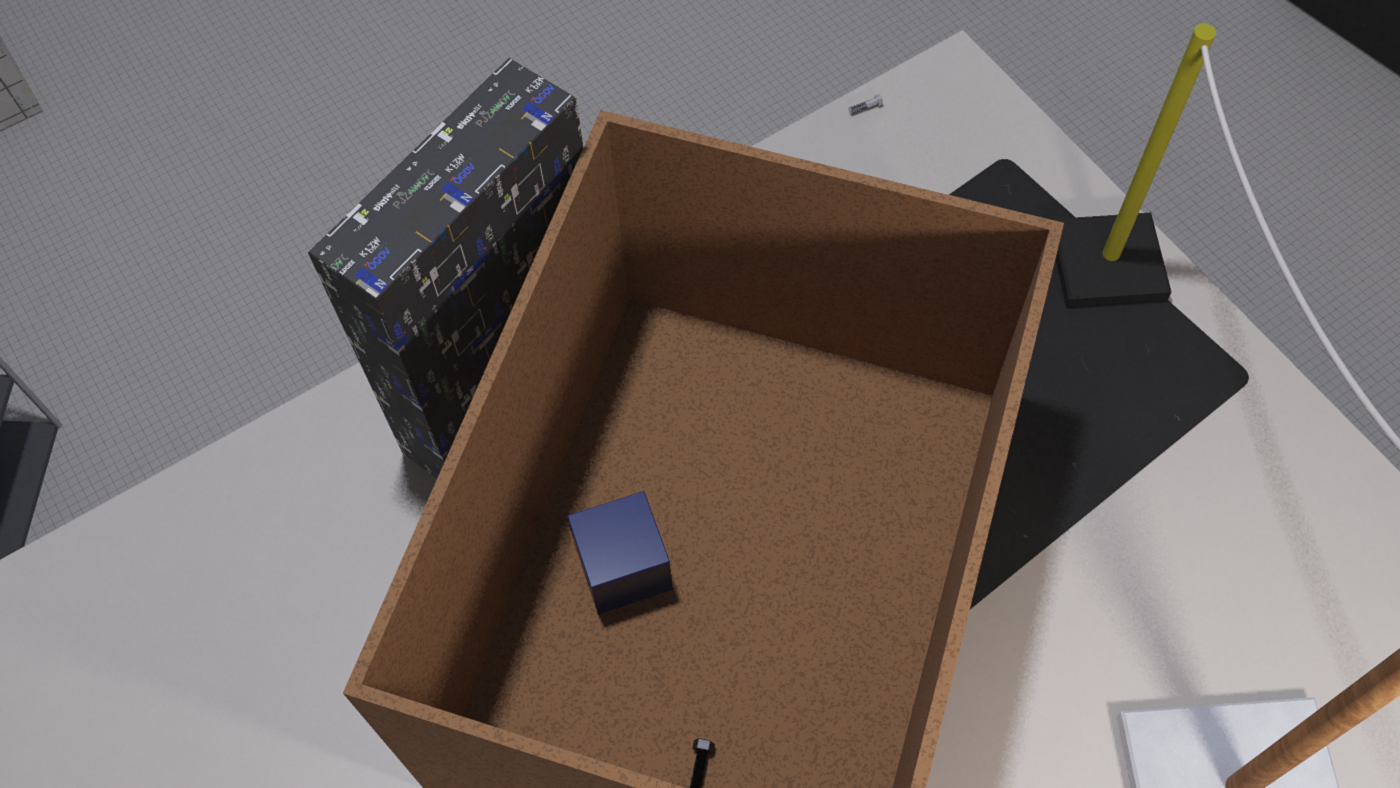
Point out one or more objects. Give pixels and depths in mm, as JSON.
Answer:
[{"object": "block", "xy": [621, 552], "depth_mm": 955}, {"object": "bolt", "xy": [866, 104], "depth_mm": 1191}]

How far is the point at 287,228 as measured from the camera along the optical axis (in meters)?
2.111

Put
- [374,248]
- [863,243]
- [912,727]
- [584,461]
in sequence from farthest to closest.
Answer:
[584,461]
[863,243]
[912,727]
[374,248]

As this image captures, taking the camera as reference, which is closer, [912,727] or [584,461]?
[912,727]

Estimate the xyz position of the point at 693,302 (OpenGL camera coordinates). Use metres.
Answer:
(-0.005, 0.069, -1.084)

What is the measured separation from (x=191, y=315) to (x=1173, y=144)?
1459 mm

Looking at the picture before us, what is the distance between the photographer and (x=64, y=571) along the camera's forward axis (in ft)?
3.344

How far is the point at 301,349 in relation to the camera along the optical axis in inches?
79.34

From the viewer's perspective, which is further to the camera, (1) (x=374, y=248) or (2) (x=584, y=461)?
(2) (x=584, y=461)

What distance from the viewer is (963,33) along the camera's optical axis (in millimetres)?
1234

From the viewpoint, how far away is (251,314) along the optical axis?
80.46 inches

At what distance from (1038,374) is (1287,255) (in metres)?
1.156

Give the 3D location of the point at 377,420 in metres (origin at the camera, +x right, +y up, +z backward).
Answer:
(-0.240, -0.020, -1.071)

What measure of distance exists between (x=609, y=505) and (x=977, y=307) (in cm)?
28.2

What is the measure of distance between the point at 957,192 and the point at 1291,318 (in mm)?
1055

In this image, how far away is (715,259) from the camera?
1022mm

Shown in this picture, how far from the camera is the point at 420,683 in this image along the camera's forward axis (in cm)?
85.1

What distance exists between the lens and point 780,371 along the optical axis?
1.079m
